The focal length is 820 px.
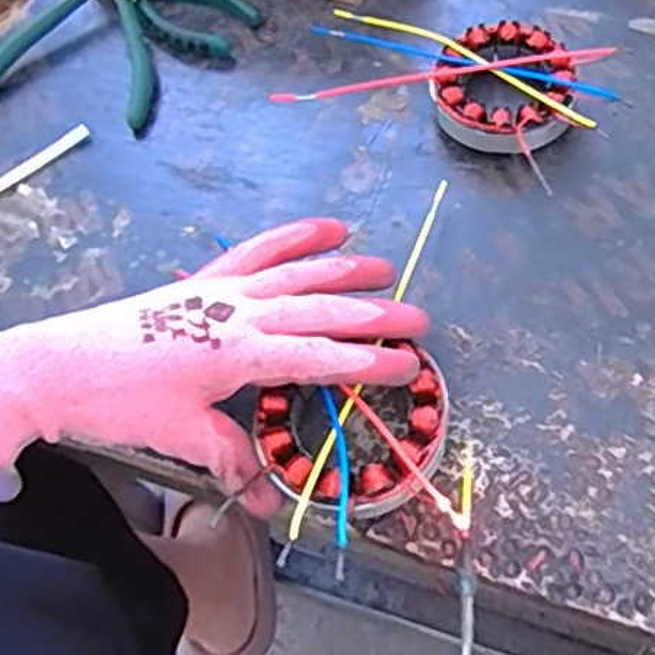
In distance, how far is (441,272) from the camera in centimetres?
44.6

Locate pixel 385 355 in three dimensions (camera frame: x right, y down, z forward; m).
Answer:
(0.027, 0.011, 0.372)

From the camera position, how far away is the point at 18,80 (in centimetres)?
55.7

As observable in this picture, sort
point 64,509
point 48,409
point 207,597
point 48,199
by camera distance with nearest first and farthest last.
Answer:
1. point 48,409
2. point 48,199
3. point 64,509
4. point 207,597

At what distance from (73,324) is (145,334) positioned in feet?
0.107

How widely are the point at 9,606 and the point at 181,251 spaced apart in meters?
0.187

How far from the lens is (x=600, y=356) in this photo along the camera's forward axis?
1.334ft

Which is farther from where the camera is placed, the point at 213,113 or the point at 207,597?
the point at 207,597

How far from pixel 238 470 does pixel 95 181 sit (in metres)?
0.219

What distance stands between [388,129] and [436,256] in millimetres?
94

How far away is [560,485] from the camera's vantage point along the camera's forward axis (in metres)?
0.382

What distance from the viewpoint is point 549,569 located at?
0.367 m

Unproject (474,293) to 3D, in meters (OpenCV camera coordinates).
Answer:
(0.079, -0.018, 0.436)

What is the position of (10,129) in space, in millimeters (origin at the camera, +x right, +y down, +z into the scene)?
(-192, -125, 533)

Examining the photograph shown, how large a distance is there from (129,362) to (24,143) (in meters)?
0.235

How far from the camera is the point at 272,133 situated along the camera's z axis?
503mm

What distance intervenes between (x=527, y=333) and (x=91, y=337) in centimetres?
20.7

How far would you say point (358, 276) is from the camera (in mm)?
393

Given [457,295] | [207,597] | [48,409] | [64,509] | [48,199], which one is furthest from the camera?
[207,597]

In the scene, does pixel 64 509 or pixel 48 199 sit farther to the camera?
pixel 64 509

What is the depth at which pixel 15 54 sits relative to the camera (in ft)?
1.812

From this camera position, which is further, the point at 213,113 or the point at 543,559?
the point at 213,113

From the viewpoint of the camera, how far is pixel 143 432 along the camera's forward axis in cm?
37.0
